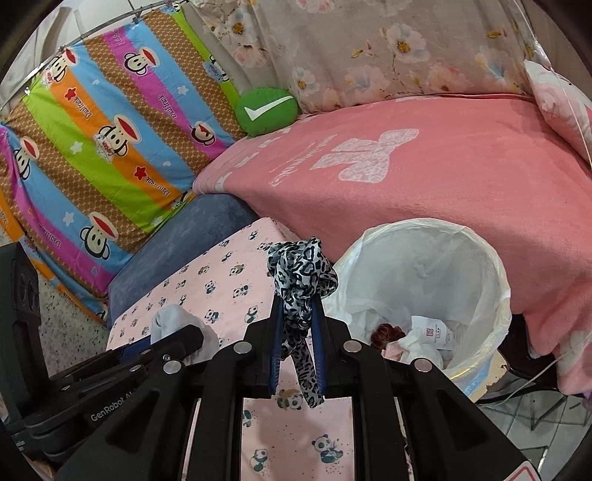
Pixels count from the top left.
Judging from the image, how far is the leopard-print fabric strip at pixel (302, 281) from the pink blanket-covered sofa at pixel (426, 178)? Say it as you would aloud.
three hundred forty-five millimetres
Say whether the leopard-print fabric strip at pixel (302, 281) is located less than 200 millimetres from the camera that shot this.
yes
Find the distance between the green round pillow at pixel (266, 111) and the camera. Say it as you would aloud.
one thousand seventy millimetres
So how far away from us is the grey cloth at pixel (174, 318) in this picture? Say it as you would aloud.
one hundred thirty-seven millimetres
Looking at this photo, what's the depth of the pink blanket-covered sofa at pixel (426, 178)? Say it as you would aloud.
three hundred forty millimetres
